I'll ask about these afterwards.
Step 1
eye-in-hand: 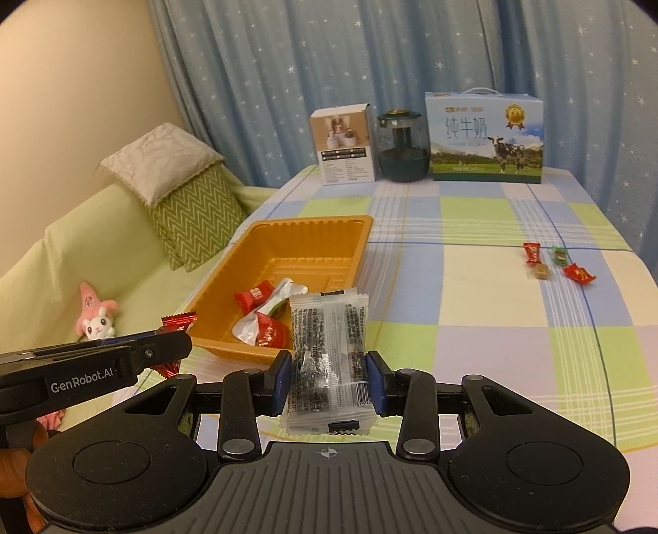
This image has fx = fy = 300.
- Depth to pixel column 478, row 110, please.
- about 0.528 m
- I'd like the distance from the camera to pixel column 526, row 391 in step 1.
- about 0.260 m
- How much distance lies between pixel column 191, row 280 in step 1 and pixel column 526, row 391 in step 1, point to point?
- about 1.211 m
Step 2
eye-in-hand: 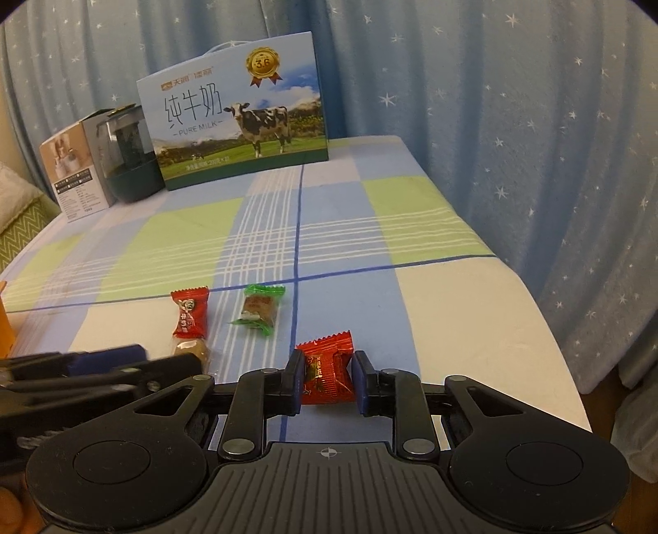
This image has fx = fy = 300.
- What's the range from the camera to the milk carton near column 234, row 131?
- about 0.399 m
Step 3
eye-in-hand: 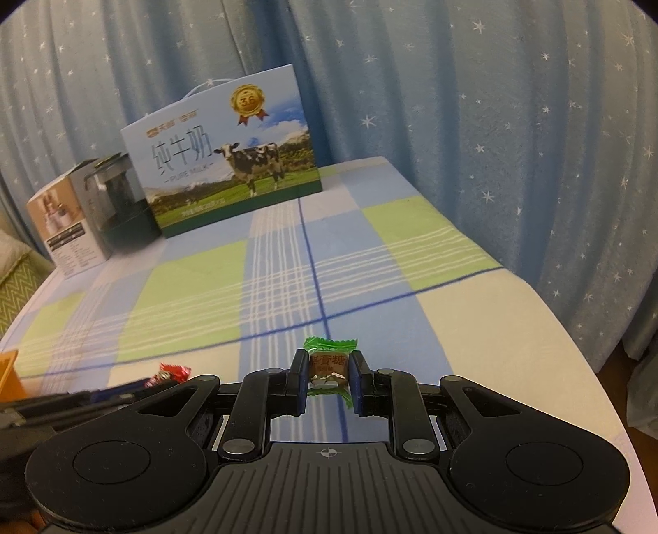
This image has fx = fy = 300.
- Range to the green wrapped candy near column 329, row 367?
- about 0.134 m
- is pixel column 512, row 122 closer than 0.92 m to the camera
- yes
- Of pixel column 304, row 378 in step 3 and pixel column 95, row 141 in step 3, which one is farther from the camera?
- pixel column 95, row 141 in step 3
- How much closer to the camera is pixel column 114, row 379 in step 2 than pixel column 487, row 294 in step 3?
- 0.128 m
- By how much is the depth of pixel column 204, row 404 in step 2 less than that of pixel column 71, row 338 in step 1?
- 0.928 m
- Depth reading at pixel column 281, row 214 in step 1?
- about 0.672 m
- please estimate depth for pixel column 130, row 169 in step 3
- about 0.397 m
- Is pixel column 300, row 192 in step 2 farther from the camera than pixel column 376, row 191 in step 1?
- no
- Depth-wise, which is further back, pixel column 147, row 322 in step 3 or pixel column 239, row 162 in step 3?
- pixel column 239, row 162 in step 3
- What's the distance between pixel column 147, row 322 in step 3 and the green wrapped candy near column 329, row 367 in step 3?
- about 0.251 m
